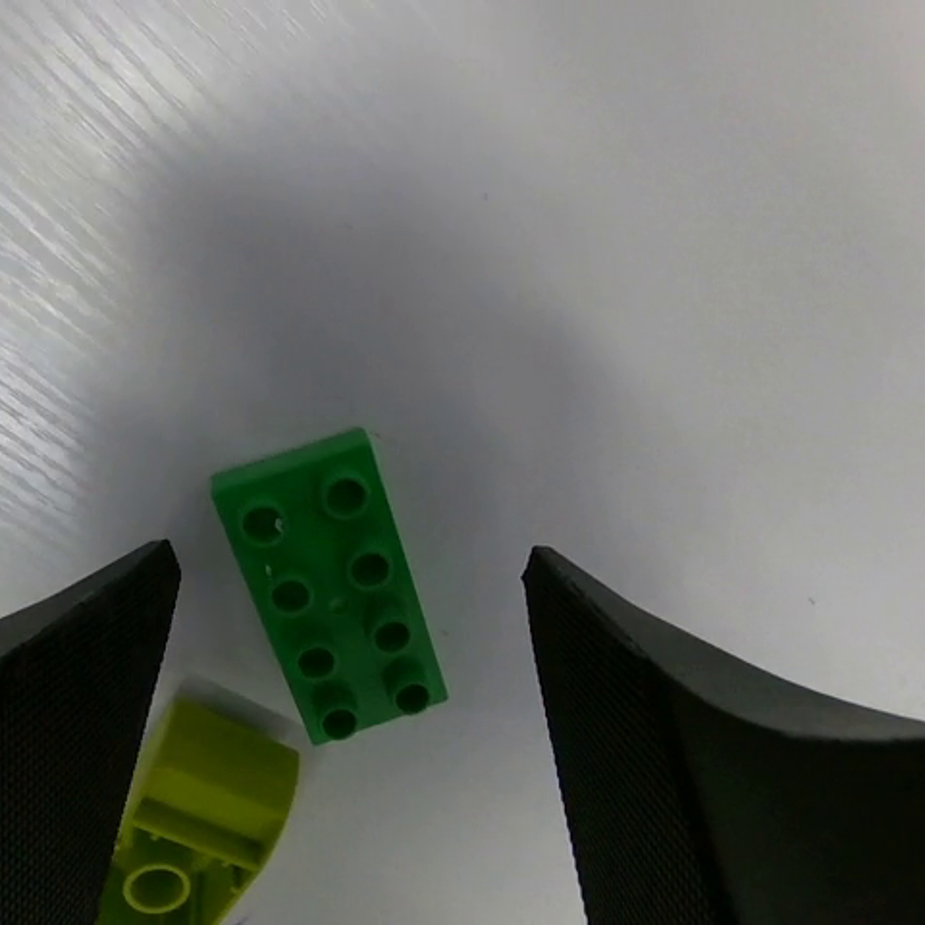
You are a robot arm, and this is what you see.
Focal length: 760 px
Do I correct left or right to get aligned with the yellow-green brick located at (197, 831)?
Left.
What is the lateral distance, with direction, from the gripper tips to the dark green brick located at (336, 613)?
Left 0.002 m.
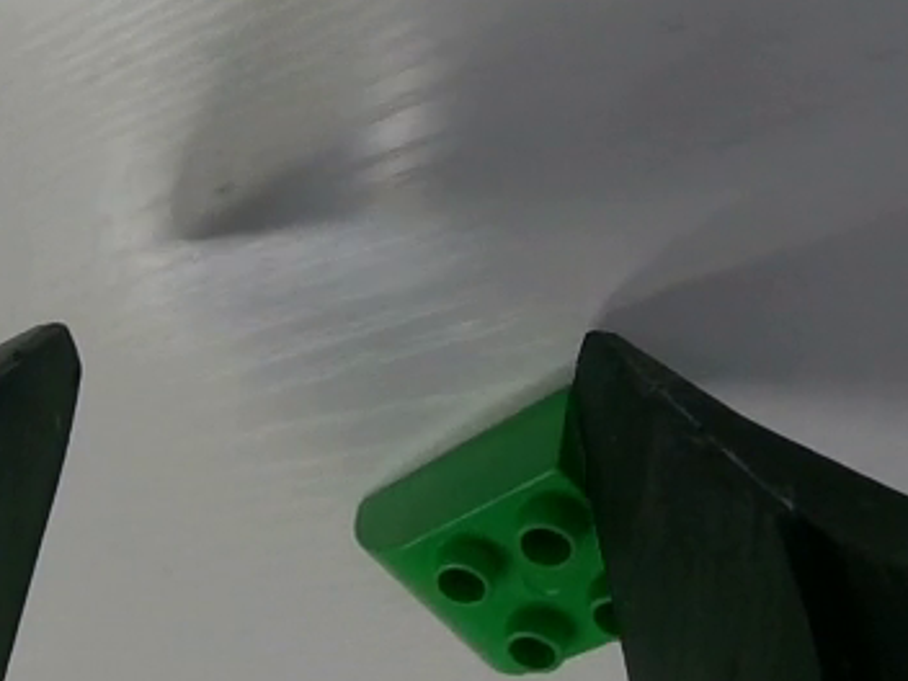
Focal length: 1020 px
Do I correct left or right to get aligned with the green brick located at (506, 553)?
Right.
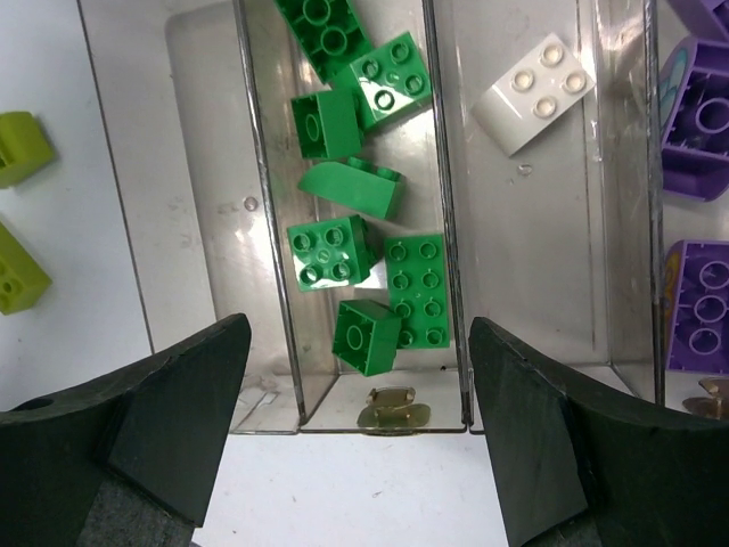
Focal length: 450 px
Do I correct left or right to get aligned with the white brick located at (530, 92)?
Right.
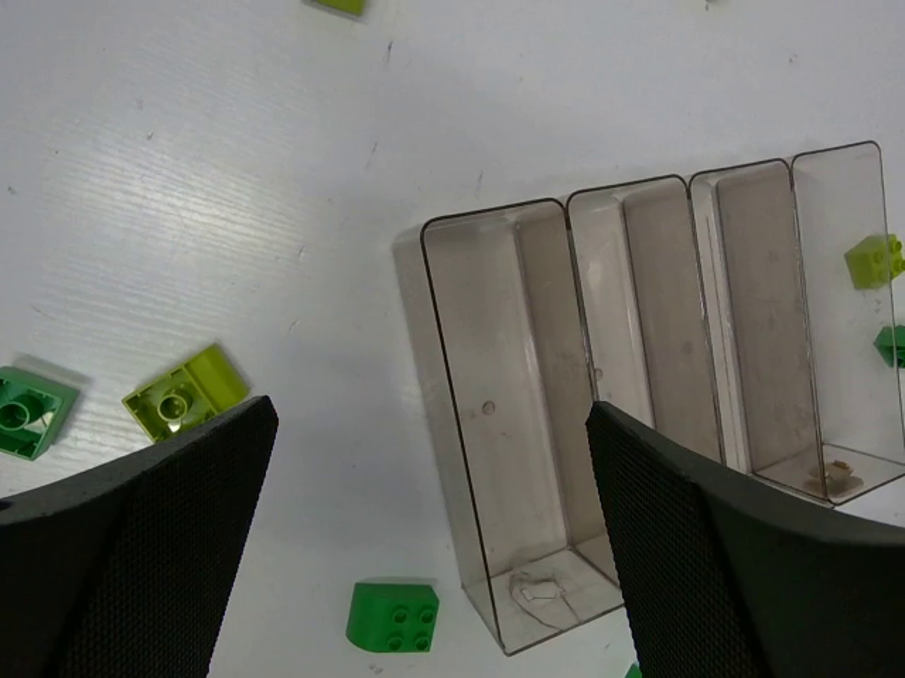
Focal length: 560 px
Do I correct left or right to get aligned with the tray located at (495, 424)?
Right.
